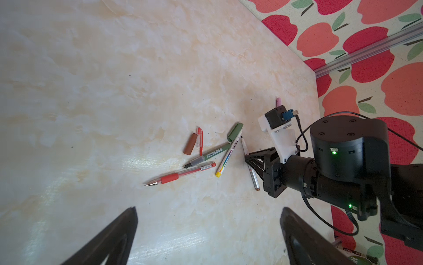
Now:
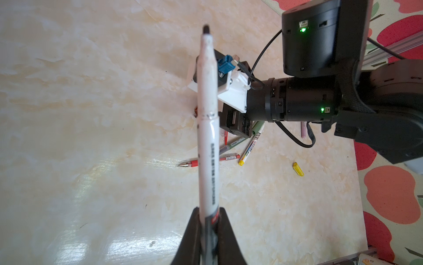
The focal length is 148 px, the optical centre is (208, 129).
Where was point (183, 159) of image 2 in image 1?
[152, 176]
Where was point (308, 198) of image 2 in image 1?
[284, 200]
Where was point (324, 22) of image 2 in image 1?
moved
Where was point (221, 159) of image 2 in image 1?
[195, 170]
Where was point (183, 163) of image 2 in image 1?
[152, 182]
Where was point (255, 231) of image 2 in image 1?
[232, 243]
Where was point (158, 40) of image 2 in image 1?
[120, 39]
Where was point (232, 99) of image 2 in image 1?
moved
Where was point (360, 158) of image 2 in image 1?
hidden
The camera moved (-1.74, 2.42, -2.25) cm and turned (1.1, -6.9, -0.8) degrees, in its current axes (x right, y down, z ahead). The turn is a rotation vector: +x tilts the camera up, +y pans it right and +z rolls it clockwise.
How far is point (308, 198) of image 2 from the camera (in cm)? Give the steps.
Match in image 1: (284, 200)
Lens distortion: small, but non-square pixels can throw off triangulation
Depth by eye: about 42.1 cm
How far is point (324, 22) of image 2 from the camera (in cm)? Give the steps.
Match in image 1: it moved, so can't triangulate
Depth by eye: about 13.3 cm
